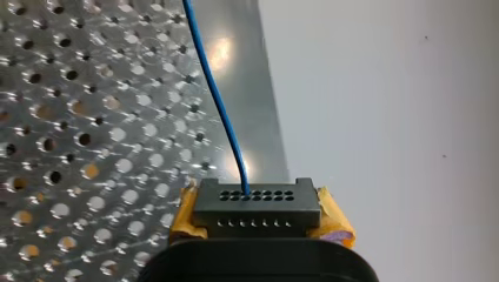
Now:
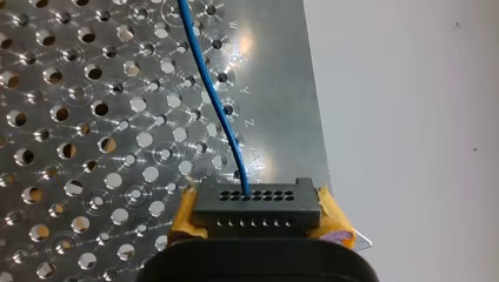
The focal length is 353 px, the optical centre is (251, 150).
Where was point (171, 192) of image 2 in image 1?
[149, 212]
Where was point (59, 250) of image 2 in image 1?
[47, 268]
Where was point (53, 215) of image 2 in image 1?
[42, 236]
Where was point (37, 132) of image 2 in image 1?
[26, 161]
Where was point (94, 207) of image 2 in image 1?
[80, 228]
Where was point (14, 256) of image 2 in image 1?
[8, 275]
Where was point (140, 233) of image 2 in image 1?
[121, 250]
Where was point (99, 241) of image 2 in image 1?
[84, 258]
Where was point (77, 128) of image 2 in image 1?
[62, 157]
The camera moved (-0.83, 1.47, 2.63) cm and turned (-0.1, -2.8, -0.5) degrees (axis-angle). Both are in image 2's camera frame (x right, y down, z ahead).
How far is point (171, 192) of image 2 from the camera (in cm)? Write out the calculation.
Same point in image 1: (149, 212)
Lens distortion: small
With the camera's turn undone = (149, 212) rotated by (0.1, 2.8, 0.5) degrees = (167, 210)
Disparity in y = 210 − 192 = 18 px
Pixels from centre = 210 − 150 = 60 px
Depth = (focal length × move down − pixels from centre × move ahead) / disparity = (353 × 1.47 − 60 × 2.63) / 18 = (518.91 − 157.8) / 18 = 361.11 / 18 = 20.1 cm
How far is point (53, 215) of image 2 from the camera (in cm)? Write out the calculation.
Same point in image 1: (42, 236)
Lens distortion: small
With the camera's turn undone = (42, 236) rotated by (0.1, 2.8, 0.5) degrees = (64, 231)
Disparity in y = 231 − 215 = 16 px
Pixels from centre = 231 − 150 = 81 px
Depth = (focal length × move down − pixels from centre × move ahead) / disparity = (353 × 1.47 − 81 × 2.63) / 16 = (518.91 − 213.03) / 16 = 305.88 / 16 = 19.1 cm
